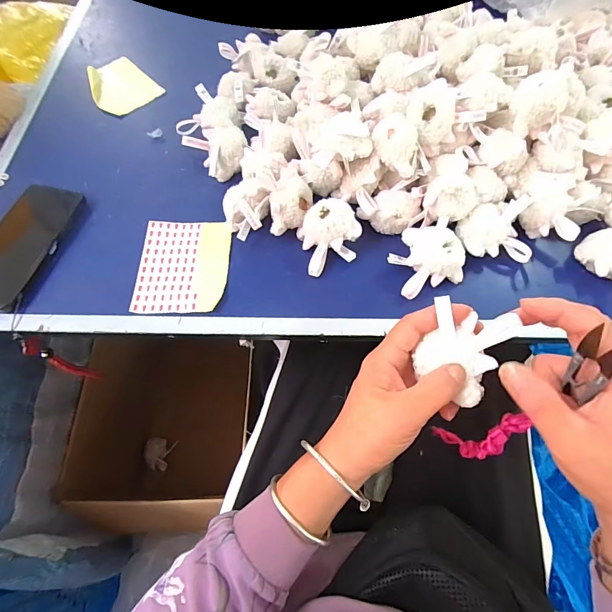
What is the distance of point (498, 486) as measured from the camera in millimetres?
398

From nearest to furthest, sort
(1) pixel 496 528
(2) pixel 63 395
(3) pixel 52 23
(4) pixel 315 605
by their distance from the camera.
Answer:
1. (4) pixel 315 605
2. (1) pixel 496 528
3. (2) pixel 63 395
4. (3) pixel 52 23

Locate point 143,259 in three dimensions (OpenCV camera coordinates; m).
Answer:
(-0.186, -0.054, 0.421)

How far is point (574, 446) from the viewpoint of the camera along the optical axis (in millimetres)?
220

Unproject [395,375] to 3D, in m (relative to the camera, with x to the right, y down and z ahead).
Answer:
(0.067, 0.053, 0.276)

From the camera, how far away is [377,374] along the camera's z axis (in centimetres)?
27.6

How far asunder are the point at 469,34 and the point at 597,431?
1.578ft

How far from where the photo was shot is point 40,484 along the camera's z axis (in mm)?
525

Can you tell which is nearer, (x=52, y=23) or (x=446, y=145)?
(x=446, y=145)

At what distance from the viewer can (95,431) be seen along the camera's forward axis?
0.653m

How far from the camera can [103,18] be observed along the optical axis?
0.633 meters

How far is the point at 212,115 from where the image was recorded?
47.8 cm

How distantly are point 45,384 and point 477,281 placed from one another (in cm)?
60.2

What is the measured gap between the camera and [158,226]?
0.442 m

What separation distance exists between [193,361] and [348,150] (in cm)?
64.9

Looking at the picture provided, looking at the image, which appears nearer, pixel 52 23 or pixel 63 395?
pixel 63 395

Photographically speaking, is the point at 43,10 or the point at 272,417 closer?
the point at 272,417

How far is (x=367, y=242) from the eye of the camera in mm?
417

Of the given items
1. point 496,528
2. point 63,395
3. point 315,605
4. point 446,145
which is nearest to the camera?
point 315,605

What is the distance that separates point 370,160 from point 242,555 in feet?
1.266

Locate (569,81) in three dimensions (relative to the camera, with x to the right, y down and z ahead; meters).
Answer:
(0.275, -0.235, 0.384)

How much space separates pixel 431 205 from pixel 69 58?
2.025 ft

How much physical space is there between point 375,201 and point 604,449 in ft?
0.976
